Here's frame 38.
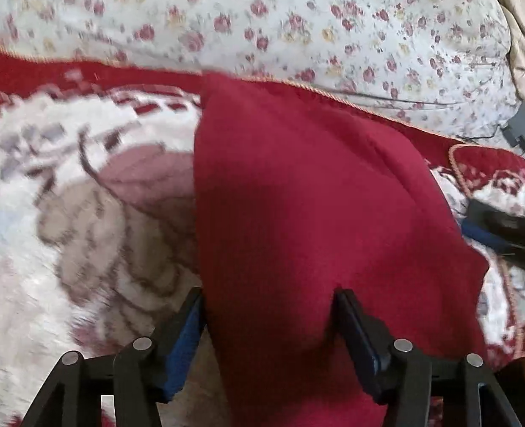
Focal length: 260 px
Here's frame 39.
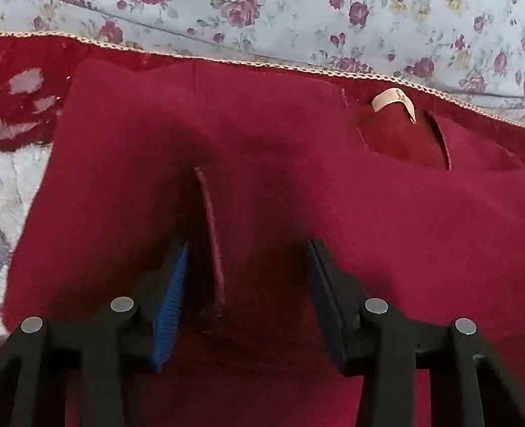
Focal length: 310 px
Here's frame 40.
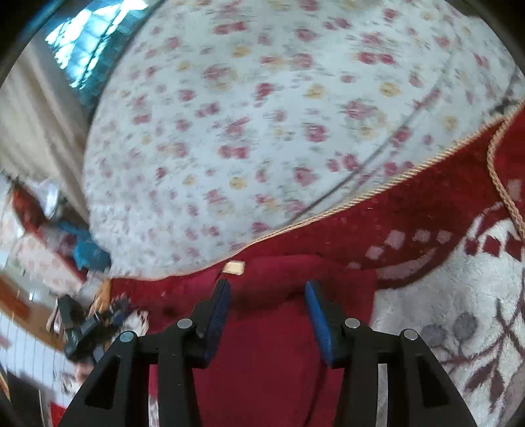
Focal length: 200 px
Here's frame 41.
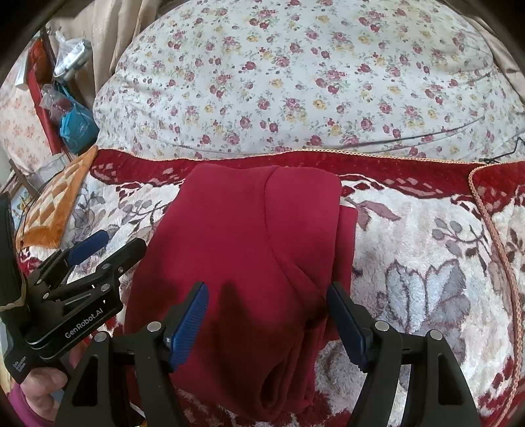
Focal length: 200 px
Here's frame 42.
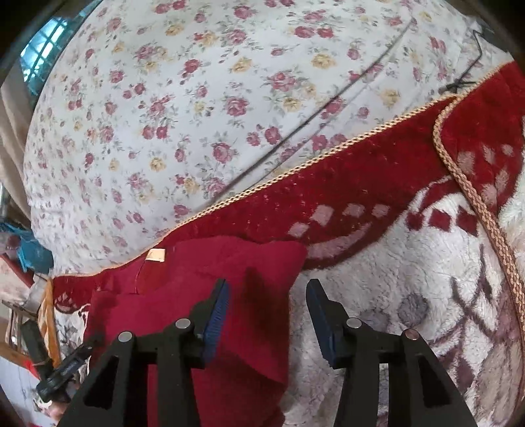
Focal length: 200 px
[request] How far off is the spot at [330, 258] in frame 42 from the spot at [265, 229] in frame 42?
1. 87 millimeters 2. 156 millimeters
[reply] 1.
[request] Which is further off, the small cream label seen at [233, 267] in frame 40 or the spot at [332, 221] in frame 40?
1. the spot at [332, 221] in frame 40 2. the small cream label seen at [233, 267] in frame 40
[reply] 2.
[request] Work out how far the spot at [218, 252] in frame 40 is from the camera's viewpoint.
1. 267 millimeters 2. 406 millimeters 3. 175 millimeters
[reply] 2.
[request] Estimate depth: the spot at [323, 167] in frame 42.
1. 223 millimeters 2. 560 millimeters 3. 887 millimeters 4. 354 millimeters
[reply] 1.
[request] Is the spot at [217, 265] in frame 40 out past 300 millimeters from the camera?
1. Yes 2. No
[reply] 1.
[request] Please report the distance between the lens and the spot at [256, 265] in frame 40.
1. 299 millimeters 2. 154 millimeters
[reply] 1.
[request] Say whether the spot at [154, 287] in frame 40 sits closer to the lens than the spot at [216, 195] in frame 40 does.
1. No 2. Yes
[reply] 1.
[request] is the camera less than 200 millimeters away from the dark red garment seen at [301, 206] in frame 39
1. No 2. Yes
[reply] 2.
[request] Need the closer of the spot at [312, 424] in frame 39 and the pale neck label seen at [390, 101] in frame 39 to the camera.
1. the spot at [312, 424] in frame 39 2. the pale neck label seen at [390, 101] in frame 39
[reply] 1.
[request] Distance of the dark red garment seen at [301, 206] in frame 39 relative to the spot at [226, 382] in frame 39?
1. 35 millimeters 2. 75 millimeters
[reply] 2.
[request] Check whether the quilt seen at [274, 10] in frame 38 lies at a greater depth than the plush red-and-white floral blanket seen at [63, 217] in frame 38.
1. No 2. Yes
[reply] 2.
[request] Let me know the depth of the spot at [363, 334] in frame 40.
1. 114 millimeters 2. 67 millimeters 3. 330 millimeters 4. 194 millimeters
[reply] 2.
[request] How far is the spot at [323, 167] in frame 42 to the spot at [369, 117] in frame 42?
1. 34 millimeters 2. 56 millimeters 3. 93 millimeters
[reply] 3.
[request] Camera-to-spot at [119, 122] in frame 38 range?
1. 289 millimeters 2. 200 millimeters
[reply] 2.
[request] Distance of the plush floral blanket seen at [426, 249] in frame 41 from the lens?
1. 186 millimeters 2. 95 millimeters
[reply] 1.
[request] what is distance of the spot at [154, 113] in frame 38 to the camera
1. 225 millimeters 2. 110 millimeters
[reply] 1.
